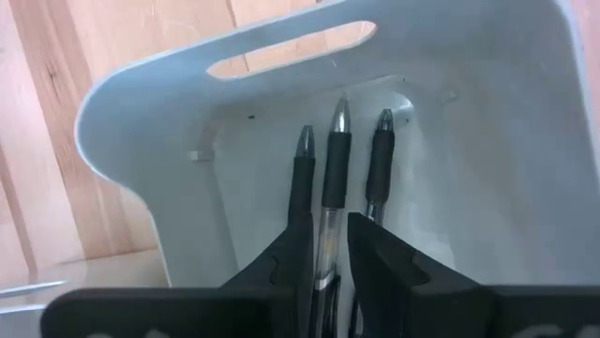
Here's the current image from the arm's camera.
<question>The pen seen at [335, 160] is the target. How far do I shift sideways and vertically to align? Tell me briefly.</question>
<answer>Before approaching the pen seen at [335, 160], the arm must first move 0.7cm right and 0.6cm up.</answer>
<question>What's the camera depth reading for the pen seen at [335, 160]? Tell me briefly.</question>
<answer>The distance between the lens and the pen seen at [335, 160] is 15.6cm.</answer>
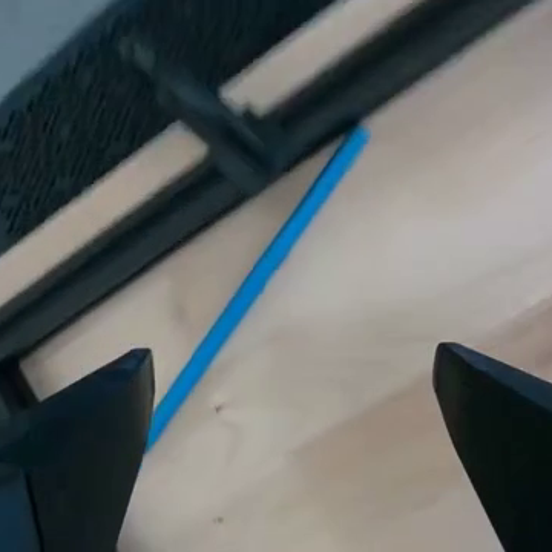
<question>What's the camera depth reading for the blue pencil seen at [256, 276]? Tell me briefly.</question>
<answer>The distance between the lens and the blue pencil seen at [256, 276] is 20.0cm.</answer>
